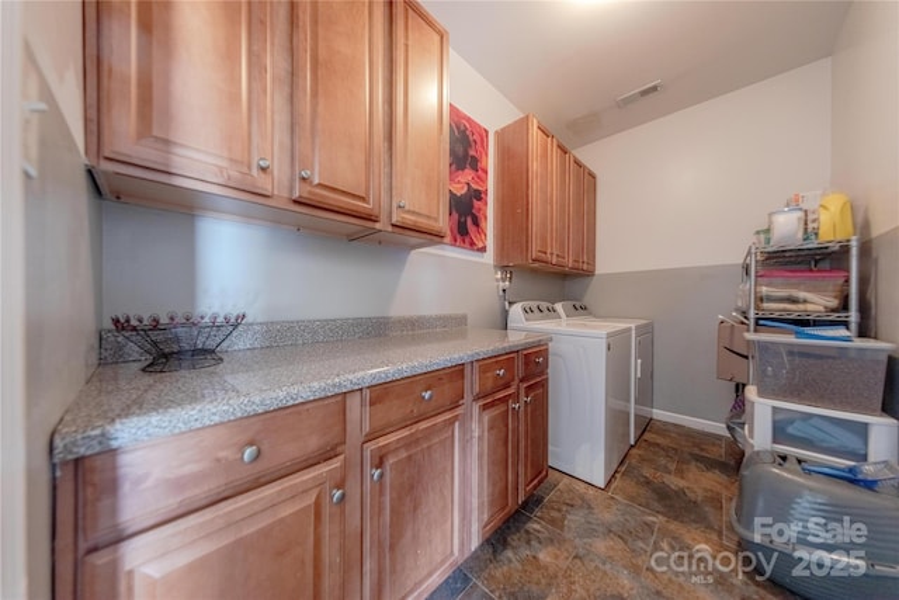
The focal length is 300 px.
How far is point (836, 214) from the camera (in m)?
1.53
